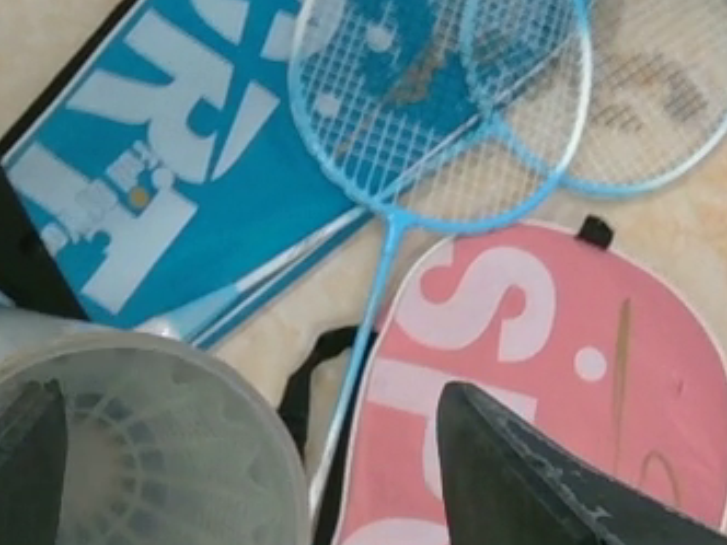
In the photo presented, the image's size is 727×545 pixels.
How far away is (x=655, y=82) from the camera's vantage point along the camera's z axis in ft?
2.288

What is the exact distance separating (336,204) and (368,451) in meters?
0.154

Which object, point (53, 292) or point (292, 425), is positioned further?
point (292, 425)

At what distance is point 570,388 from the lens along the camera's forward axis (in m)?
0.581

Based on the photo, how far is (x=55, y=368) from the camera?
161 mm

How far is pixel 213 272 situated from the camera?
1.823ft

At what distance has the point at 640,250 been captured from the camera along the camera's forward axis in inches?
25.84

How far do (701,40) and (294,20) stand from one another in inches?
12.28

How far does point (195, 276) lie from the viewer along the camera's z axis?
0.551 meters

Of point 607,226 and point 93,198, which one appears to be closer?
point 93,198

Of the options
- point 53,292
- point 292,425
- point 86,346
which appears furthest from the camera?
point 292,425

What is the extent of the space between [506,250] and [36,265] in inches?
14.91

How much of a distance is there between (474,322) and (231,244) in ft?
0.502

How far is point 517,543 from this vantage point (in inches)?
4.19

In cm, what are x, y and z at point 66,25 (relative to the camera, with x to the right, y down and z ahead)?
(-18.8, -15.6, 58.1)

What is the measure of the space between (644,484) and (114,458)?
17.66 inches

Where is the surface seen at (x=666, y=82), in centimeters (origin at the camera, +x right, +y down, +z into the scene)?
(21.4, -13.6, 70.0)

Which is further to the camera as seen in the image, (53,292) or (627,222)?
(627,222)

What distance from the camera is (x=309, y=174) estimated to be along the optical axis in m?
0.591

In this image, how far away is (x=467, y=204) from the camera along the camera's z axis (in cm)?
62.7

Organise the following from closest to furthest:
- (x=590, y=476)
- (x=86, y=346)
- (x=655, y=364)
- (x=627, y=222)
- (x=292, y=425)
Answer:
(x=590, y=476), (x=86, y=346), (x=292, y=425), (x=655, y=364), (x=627, y=222)

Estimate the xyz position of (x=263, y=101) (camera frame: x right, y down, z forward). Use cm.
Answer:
(-6.4, -10.8, 59.6)

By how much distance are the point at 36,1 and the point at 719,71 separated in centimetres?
48.5
